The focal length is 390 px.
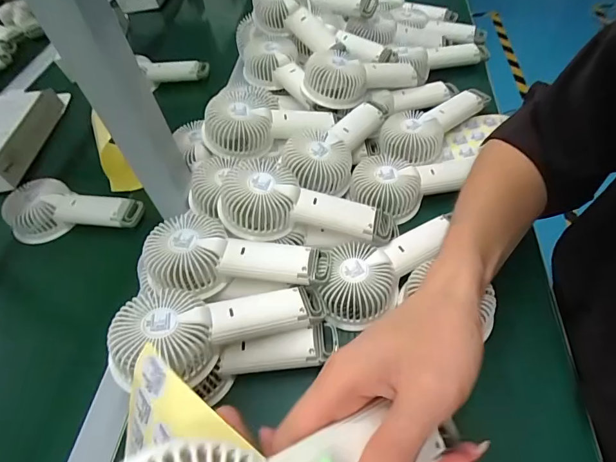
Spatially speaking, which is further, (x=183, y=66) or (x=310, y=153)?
(x=183, y=66)

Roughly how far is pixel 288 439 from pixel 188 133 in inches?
17.73

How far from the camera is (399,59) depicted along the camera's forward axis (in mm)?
597

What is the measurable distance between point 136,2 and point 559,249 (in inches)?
40.05

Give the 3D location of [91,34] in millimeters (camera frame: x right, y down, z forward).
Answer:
(-171, -155, 314)

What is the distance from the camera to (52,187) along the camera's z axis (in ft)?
1.68

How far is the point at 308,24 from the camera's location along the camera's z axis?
1.910 feet

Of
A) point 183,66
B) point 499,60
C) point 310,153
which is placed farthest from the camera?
point 499,60

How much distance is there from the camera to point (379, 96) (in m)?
0.55

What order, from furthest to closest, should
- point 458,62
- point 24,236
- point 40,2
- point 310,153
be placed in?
1. point 458,62
2. point 24,236
3. point 310,153
4. point 40,2

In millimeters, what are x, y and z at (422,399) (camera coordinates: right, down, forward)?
(50, 74, 166)

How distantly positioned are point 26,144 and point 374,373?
66.3 centimetres

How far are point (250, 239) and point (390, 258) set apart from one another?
14.5 cm

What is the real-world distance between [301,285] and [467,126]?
0.35 metres

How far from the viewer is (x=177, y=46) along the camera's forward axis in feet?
3.60

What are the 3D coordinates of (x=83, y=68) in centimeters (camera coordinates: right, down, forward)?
(-19.0, -13.7, 33.6)

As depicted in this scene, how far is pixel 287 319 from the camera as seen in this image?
34.3 centimetres

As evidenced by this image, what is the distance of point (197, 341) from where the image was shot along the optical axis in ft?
1.03

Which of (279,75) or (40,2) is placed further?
(279,75)

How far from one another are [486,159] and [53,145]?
0.71 meters

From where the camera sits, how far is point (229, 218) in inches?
15.70

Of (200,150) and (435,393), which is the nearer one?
(435,393)

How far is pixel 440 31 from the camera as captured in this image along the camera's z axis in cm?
66.1
